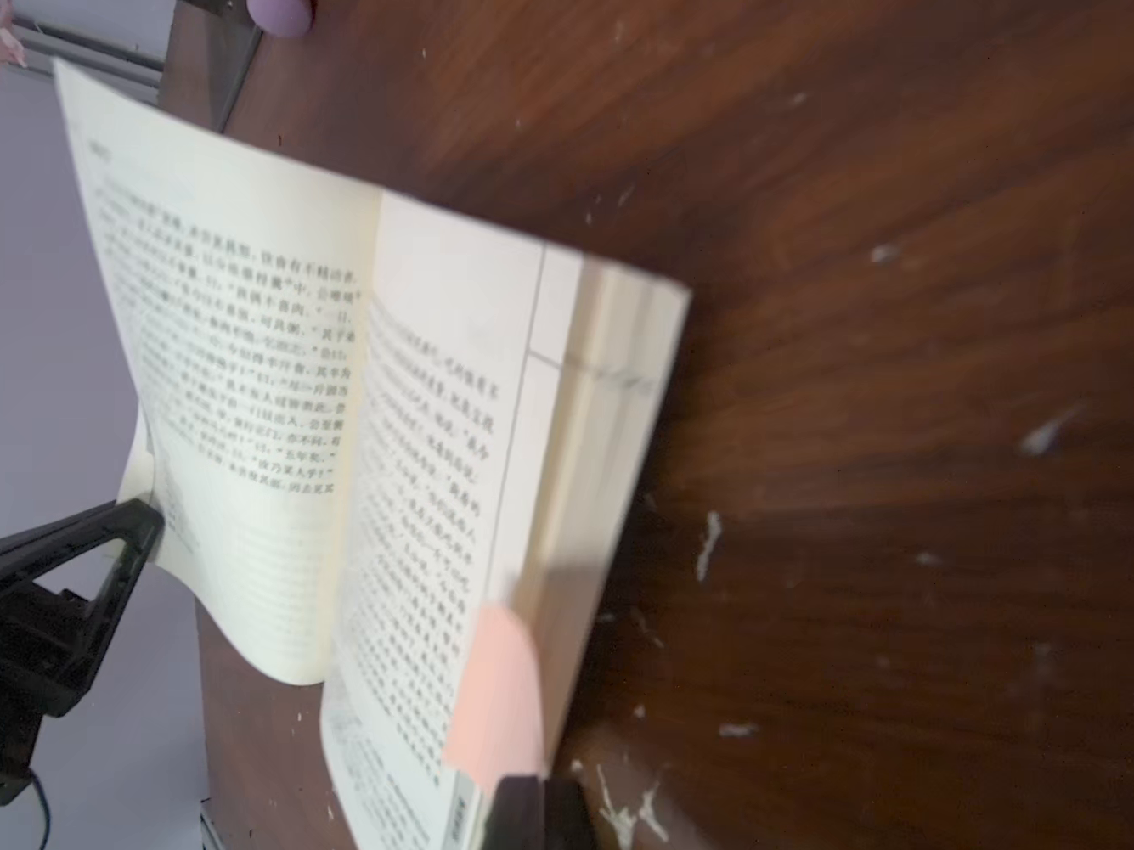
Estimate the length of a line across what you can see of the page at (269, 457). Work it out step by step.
Physical size ≈ 19.0 cm
Opposite edges: (218, 136), (306, 682)
Apparent size = sqrt((306 - 218)^2 + (682 - 136)^2) = 553 px
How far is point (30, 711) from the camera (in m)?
0.253
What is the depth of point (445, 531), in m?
0.142
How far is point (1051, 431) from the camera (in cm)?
7.0
